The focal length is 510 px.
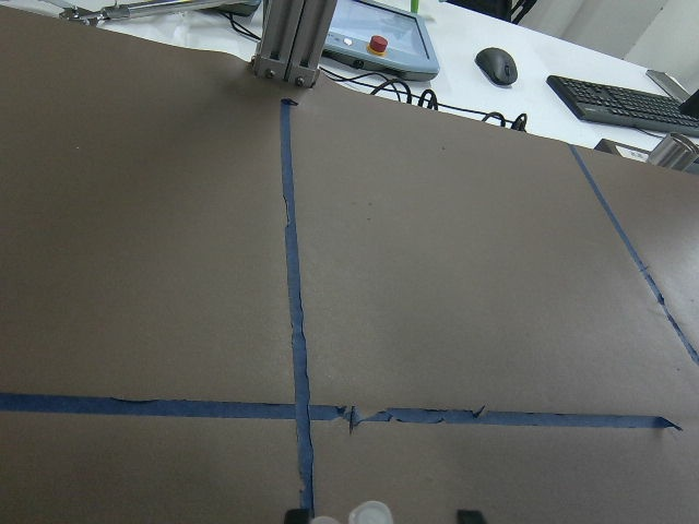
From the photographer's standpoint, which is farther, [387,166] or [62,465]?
[387,166]

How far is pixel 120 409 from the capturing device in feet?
0.941

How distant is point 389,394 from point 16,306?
241mm

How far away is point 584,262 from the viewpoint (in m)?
0.530

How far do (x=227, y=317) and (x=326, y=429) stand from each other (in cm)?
10.1

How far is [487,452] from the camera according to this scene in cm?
34.8

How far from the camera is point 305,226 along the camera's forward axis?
0.429 metres

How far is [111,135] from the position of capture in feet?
1.384

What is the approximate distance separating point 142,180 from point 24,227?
92mm

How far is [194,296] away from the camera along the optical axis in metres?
0.350

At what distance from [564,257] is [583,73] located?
2.913 feet

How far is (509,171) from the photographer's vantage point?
23.55 inches

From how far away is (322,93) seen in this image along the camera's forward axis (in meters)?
0.570

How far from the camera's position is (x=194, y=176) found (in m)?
0.423

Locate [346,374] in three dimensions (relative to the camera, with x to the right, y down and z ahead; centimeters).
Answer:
(-0.2, 7.6, 35.0)

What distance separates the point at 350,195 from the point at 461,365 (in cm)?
18.6

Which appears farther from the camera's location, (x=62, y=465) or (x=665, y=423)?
(x=665, y=423)

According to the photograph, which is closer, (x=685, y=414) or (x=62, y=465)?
(x=62, y=465)

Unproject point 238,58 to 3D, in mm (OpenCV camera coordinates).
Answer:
(-122, -227, 557)

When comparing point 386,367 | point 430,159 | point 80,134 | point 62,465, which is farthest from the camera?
point 430,159

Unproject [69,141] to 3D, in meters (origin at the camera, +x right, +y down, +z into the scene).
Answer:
(-0.223, -0.098, 0.402)

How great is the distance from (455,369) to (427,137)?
0.998 ft

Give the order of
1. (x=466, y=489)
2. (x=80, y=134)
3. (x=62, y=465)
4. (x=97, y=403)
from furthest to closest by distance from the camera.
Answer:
(x=80, y=134) → (x=466, y=489) → (x=97, y=403) → (x=62, y=465)
